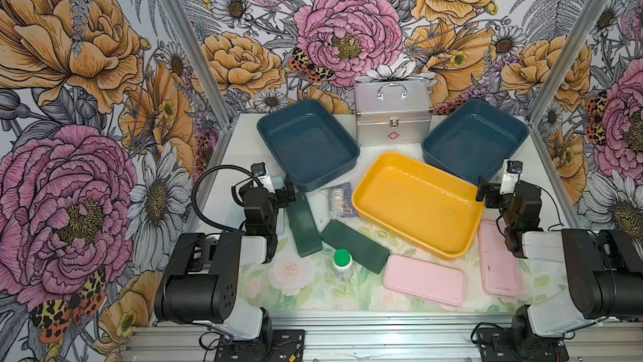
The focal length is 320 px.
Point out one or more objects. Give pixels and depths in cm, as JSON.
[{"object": "yellow storage tray", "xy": [393, 190], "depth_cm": 102.7}, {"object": "dark green pencil case slanted", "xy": [370, 255], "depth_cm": 88.2}, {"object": "dark green pencil case upright", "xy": [307, 240], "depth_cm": 91.4}, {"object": "small clear packet", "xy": [341, 203], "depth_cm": 96.5}, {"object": "green cap white bottle", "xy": [342, 259], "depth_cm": 79.2}]
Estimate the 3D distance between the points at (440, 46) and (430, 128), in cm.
26.8
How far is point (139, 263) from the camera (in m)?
0.801
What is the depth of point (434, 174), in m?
0.994
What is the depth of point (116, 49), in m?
0.728
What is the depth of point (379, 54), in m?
1.070
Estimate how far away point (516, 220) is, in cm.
74.5
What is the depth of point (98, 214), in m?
0.677
